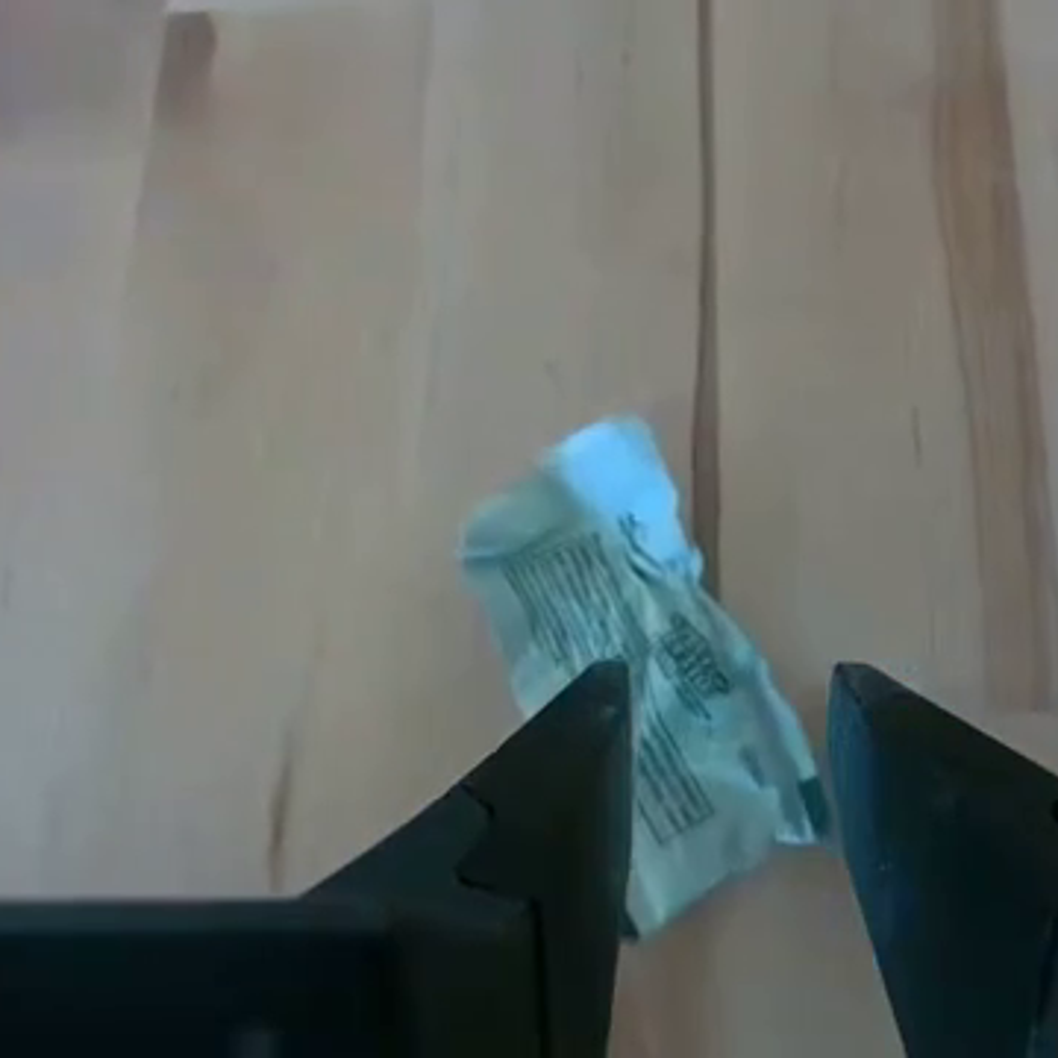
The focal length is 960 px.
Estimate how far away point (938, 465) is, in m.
0.13
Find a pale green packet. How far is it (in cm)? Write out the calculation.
Pixel: (583, 562)
Edge pixels: (535, 471), (739, 872)
Span in the image = √((739 − 535)² + (872 − 471)²) = 450 px
Actual span ≈ 5.6 cm
Depth = focal length × actual span / span in the image = 960 × 5.6 / 450 = 11.9 cm
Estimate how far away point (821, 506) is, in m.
0.12
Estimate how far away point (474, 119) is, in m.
0.14
